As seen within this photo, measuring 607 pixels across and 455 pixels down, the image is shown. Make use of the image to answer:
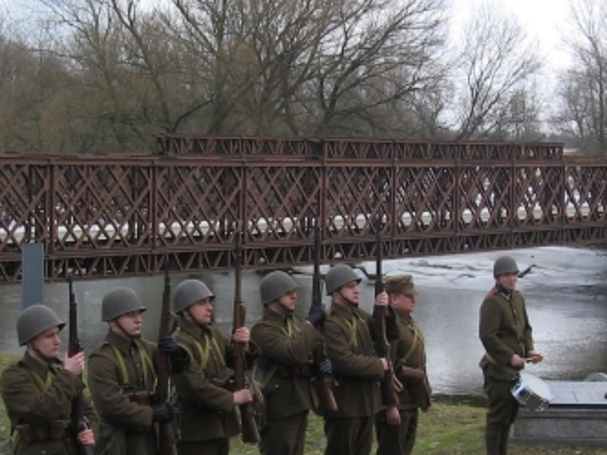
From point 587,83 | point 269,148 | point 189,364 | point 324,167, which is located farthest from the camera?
point 587,83

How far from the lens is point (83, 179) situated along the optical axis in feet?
84.4

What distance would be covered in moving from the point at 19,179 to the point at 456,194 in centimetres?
1450

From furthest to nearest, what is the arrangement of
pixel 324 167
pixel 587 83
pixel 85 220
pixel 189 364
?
pixel 587 83 → pixel 324 167 → pixel 85 220 → pixel 189 364

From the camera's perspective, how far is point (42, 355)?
267 inches

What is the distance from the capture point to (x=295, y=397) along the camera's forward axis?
833 centimetres

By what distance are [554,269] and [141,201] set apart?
27278 mm

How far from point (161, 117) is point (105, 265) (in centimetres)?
1437

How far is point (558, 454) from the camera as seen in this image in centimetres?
1178

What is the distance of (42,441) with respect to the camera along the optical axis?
6760mm

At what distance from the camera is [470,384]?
24837 millimetres

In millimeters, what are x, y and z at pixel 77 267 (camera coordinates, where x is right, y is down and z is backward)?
(-4753, 849, -26075)

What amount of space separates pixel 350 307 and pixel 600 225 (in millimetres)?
33629

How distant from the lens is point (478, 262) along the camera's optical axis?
52.1 meters

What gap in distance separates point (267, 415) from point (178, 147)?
28.7 meters

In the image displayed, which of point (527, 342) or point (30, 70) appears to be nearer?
point (527, 342)

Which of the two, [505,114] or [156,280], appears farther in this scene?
[505,114]

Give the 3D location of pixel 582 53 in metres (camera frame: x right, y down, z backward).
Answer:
(13.70, -8.53, -60.59)

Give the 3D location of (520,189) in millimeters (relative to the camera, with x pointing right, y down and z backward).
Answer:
(6683, -1185, -37940)

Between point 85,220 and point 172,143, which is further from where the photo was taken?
point 172,143

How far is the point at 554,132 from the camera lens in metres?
63.6

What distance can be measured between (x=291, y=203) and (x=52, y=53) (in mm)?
15939

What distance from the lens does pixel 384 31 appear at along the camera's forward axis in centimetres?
4271
